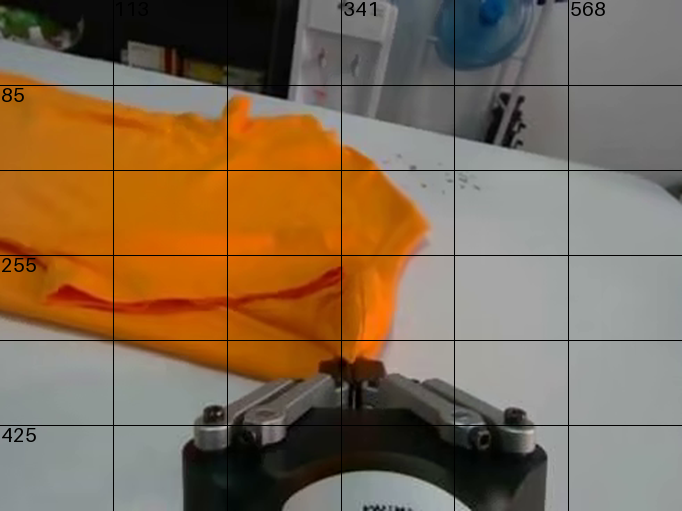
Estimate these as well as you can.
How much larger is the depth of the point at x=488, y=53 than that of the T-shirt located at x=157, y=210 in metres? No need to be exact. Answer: About 1.03 m
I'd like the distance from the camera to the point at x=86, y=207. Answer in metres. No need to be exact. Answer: About 0.31 m
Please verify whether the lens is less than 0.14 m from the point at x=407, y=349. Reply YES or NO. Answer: NO
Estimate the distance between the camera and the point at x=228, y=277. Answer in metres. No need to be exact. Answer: About 0.27 m
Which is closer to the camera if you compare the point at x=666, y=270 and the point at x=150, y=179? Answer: The point at x=150, y=179
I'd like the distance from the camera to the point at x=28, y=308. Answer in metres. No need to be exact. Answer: About 0.23 m
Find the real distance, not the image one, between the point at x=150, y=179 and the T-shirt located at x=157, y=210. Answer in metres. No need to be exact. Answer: About 0.04 m
